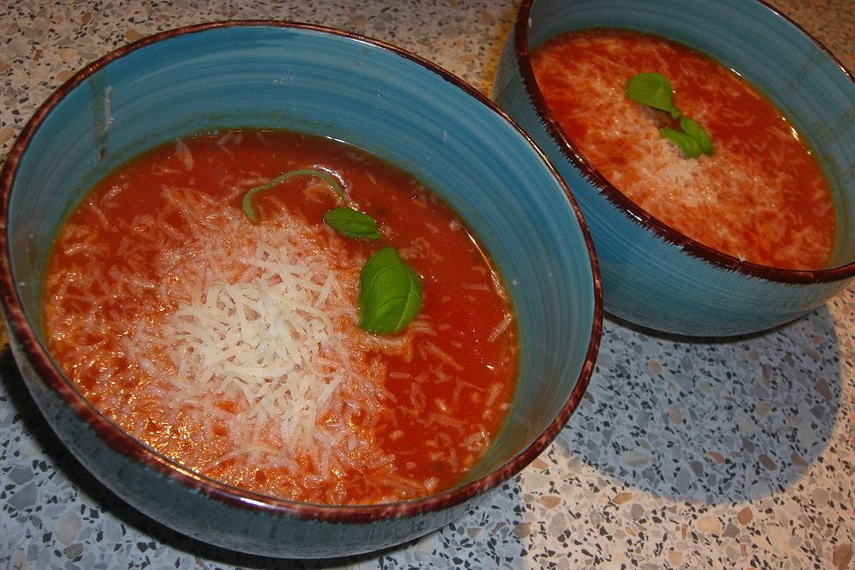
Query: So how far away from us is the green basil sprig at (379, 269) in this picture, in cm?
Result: About 28.9 cm
